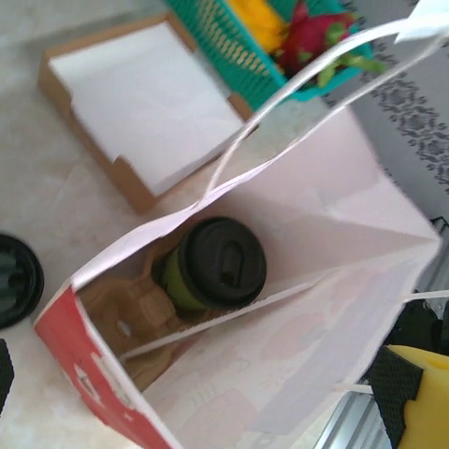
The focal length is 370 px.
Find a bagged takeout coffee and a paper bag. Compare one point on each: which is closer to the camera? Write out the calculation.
Bagged takeout coffee: at (219, 265), depth: about 32.9 cm
Paper bag: at (345, 215), depth: about 27.9 cm
Compare the depths: 27.9 < 32.9
Closer: paper bag
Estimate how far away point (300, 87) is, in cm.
51.8
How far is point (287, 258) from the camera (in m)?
0.35
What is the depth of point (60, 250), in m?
0.40
